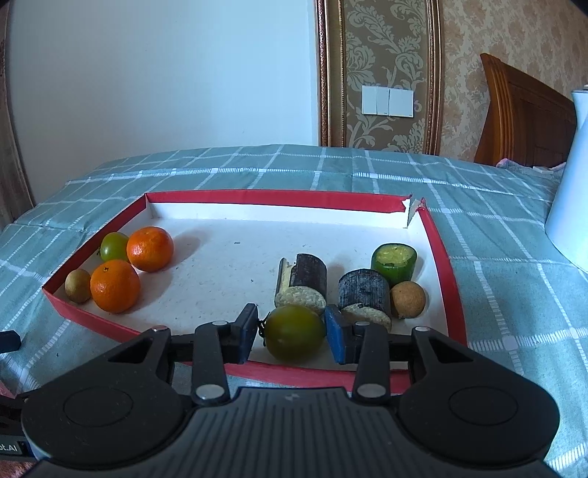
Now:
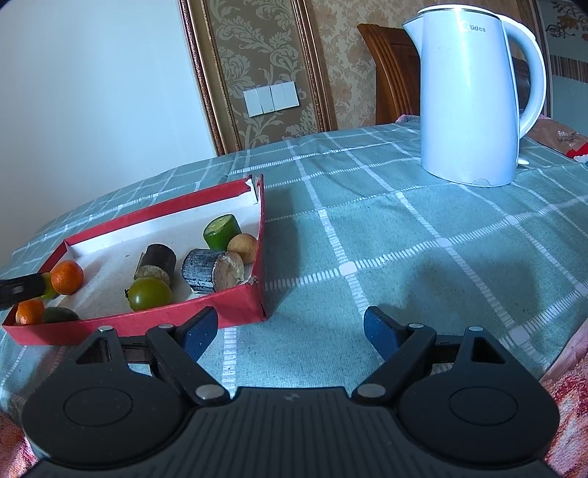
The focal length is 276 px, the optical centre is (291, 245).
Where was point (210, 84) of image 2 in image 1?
[331, 67]
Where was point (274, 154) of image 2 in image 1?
[397, 165]
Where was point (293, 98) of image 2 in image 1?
[409, 108]
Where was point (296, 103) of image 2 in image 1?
[410, 114]
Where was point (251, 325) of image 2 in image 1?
hidden
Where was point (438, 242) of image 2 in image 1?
[571, 332]
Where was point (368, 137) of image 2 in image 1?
[489, 179]
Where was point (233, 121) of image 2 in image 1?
[345, 113]
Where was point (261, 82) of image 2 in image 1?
[382, 82]
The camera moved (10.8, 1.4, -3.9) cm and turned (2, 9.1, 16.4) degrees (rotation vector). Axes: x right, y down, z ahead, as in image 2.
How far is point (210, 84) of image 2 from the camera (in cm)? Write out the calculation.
In image 1: (331, 67)
Lens distortion: too large to triangulate
Depth ≈ 69.4 cm
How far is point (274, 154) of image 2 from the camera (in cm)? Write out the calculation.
In image 1: (397, 165)
Lens distortion: too large to triangulate
Depth ≈ 51.7 cm
